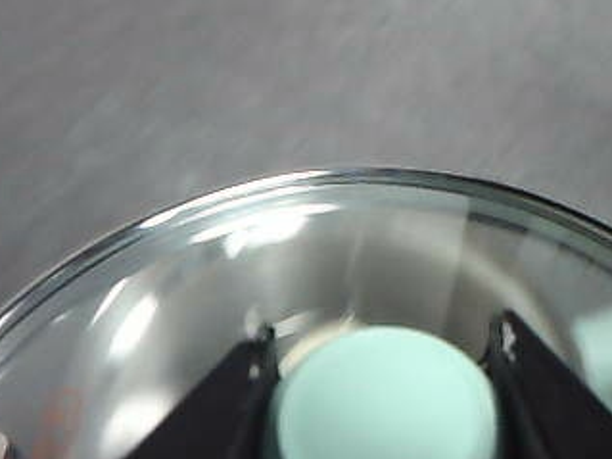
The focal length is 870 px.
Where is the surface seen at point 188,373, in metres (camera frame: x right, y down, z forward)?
(-0.022, 0.027, 0.174)

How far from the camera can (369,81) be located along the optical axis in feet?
1.805

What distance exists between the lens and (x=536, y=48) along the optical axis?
0.564 meters

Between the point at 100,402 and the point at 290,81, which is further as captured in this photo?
the point at 290,81

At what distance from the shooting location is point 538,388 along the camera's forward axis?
0.098 metres

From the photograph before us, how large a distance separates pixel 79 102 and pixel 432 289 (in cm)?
40.6

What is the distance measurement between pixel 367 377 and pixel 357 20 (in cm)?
50.6

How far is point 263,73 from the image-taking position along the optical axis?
0.558 metres

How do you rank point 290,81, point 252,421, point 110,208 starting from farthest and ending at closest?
point 290,81 > point 110,208 > point 252,421

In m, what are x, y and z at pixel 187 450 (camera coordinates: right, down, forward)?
(-0.012, 0.022, 0.091)

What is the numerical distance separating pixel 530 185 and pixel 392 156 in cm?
8.2

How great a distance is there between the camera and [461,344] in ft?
0.608

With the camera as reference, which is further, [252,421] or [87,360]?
[87,360]

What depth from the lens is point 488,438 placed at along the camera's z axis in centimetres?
10.2

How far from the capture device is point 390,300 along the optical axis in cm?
18.7

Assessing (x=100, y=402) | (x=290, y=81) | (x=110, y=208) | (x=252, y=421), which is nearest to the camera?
(x=252, y=421)

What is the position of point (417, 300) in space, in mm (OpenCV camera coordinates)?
(24, 15, 188)

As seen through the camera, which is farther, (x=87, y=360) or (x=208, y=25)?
(x=208, y=25)

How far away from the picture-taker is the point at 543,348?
0.357 ft

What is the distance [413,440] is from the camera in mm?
103

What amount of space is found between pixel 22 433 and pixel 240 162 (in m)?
0.355

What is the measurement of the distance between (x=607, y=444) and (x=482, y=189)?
0.108 meters

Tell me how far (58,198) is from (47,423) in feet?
1.145
